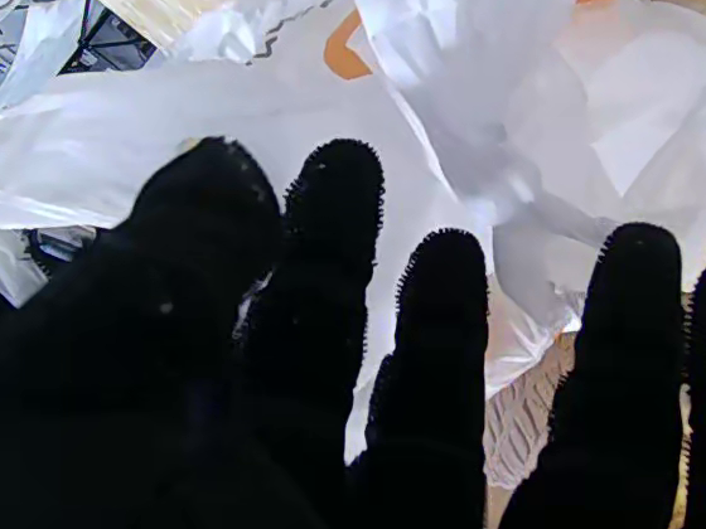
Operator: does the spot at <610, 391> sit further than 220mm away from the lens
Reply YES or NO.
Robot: NO
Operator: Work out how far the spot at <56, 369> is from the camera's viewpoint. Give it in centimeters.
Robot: Roughly 6.3cm.
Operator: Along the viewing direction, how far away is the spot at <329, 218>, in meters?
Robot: 0.119m, roughly.
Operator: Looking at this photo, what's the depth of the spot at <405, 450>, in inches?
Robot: Somewhere near 4.5in.
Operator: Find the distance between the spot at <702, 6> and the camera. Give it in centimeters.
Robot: Approximately 26.8cm.
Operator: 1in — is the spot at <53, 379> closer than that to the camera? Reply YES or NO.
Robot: NO
